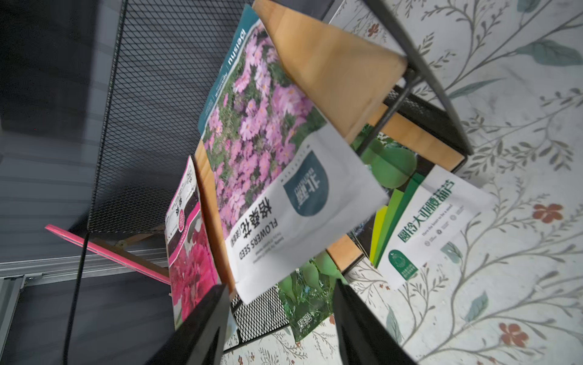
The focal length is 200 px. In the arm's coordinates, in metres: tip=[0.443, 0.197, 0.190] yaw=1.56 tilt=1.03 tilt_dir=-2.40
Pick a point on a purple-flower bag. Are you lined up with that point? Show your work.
Purple-flower bag: pixel (293, 203)
Spot straight below the gripper: (283, 295)
Gap right in the image ≈ 0.003 m
Gap up in the image ≈ 0.041 m
Image right, in the arm's axes = (cos(yaw), sin(yaw)) = (cos(1.56), sin(1.56)) = (0.011, 1.000)
Image up, in the arm's axes = (-sin(yaw), cos(yaw)) = (-1.000, 0.011)
Move = gap right · image right + gap up · image up = 0.003 · (0.011, 1.000) + 0.041 · (-1.000, 0.011) = (-0.041, 0.003) m
Target = tip + move = (0.443, 0.197) + (-0.041, 0.003) = (0.402, 0.200) m
Length of the move = √((-0.041)² + 0.003²) = 0.041 m
Lined up (within 0.02 m)? 0.041 ≥ 0.02, so no
